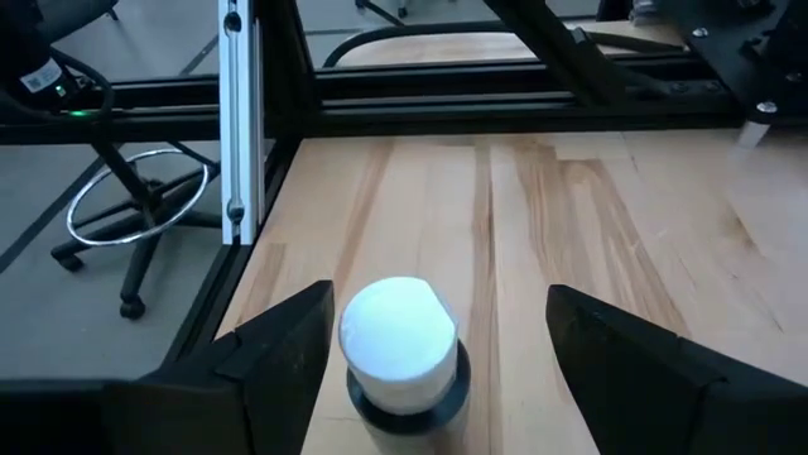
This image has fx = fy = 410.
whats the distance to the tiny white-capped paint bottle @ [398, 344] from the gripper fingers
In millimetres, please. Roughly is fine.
23
